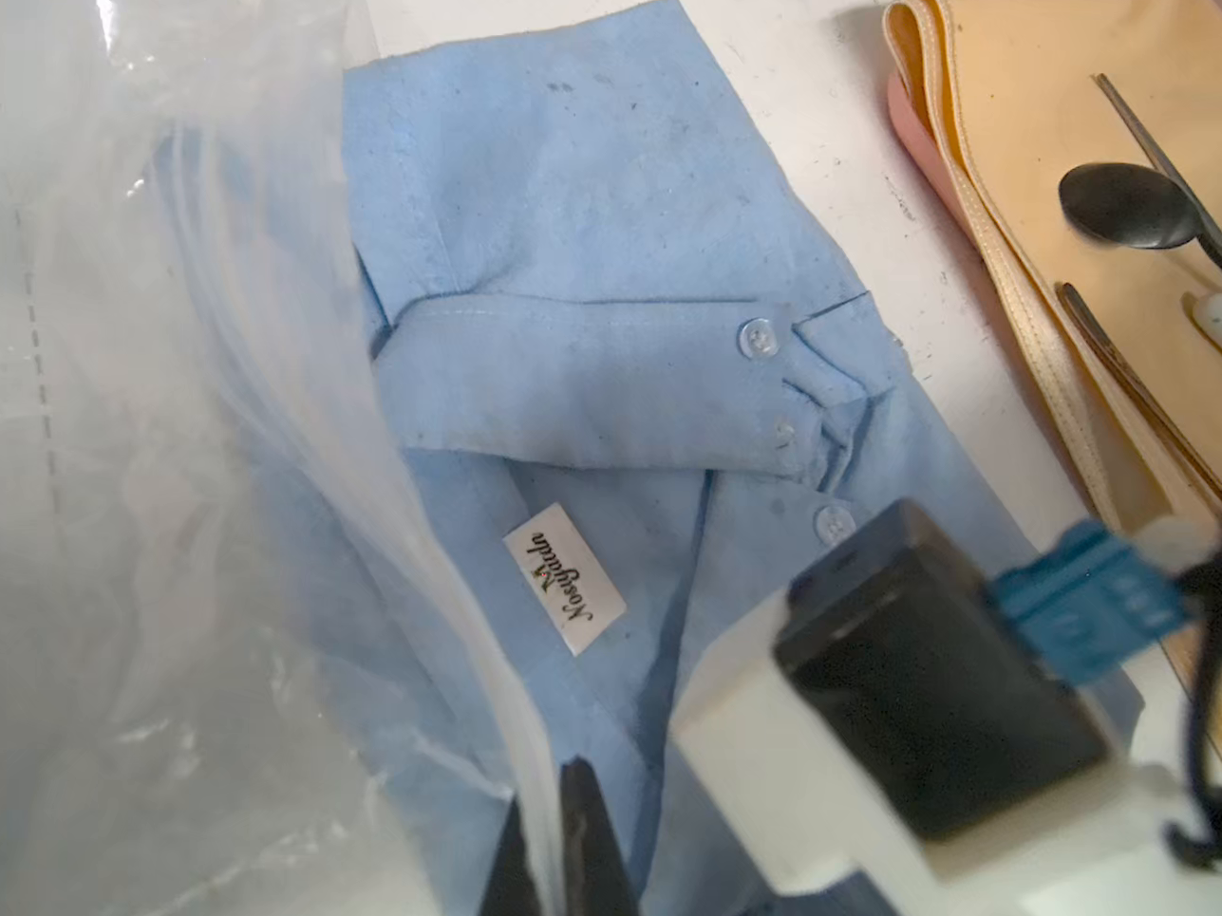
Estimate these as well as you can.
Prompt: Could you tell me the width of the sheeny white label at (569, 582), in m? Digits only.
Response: 0.018

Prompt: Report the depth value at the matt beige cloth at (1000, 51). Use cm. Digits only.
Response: 28.3

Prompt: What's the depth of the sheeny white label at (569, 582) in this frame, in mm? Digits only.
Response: 162

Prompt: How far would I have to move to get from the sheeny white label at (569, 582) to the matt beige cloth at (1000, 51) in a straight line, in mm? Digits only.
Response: 300

